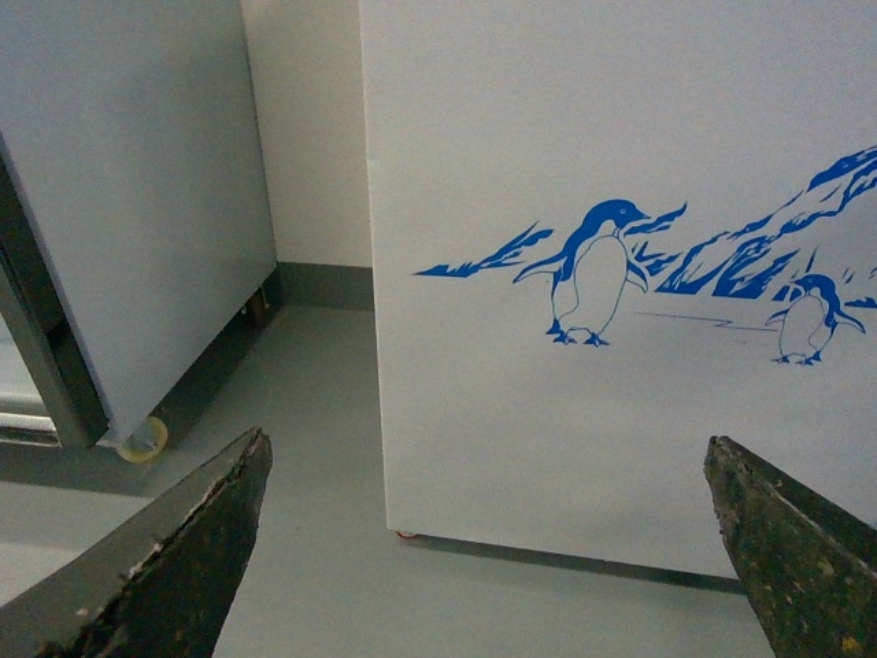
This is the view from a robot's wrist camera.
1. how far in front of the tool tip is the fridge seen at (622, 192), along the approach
30.9 centimetres.
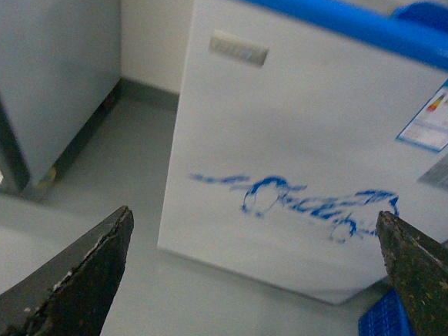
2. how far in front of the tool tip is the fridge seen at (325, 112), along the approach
26.2 centimetres.
